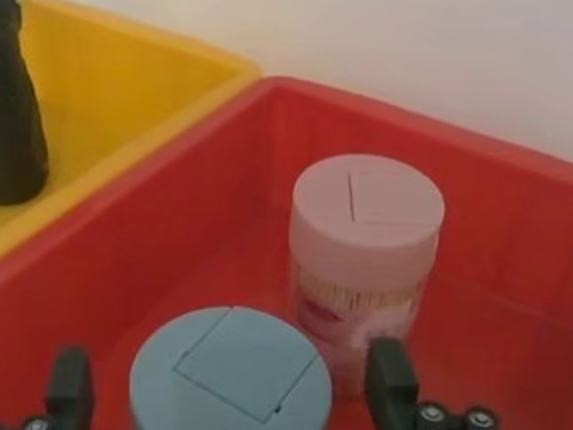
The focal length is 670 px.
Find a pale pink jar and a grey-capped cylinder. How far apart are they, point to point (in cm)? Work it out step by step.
Pale pink jar: pixel (364, 211), depth ≈ 21.0 cm
Grey-capped cylinder: pixel (228, 383), depth ≈ 16.0 cm
Gap across the image ≈ 6.1 cm
Depth gap = 21.0 - 16.0 = 5.0 cm
Distance = √(gap across the image² + depth gap²) = √(6.1² + 5.0²) = 7.9 cm
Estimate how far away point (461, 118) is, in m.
0.327
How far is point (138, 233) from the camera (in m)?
0.260
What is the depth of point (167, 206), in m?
0.270
